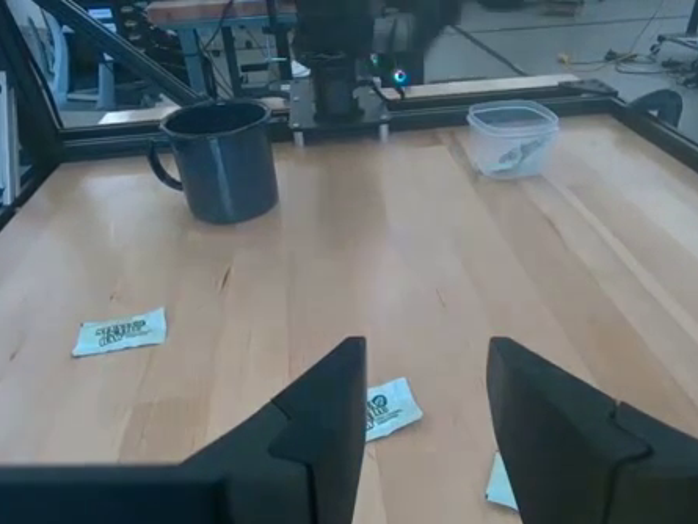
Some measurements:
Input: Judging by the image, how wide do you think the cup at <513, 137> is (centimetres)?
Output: 8.6 centimetres
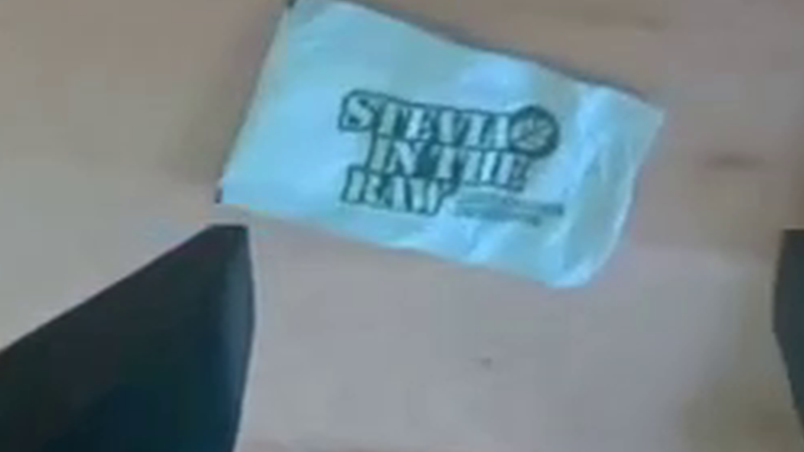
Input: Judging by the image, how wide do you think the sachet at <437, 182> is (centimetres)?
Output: 3.2 centimetres
